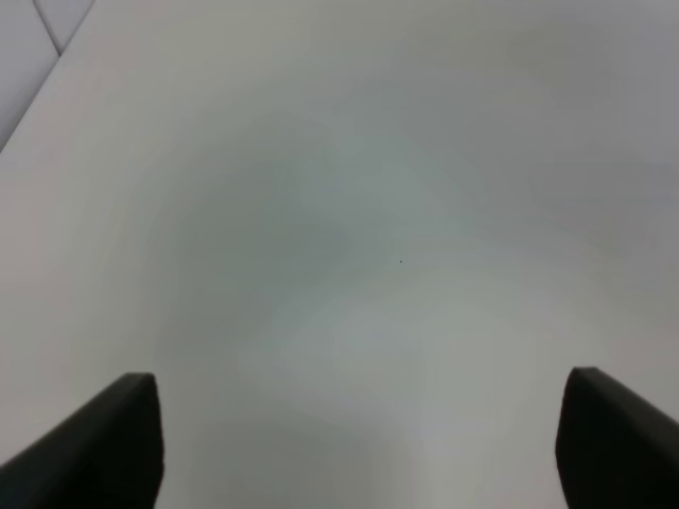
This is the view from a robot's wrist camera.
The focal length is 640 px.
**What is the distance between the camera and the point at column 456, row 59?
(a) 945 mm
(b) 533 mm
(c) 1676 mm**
b

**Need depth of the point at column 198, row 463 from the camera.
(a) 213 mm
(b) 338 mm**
b

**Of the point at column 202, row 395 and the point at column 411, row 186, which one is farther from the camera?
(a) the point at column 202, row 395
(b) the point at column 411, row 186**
b

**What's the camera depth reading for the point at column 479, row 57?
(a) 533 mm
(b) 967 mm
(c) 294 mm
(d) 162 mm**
a

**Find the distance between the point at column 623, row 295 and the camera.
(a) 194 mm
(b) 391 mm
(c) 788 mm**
b

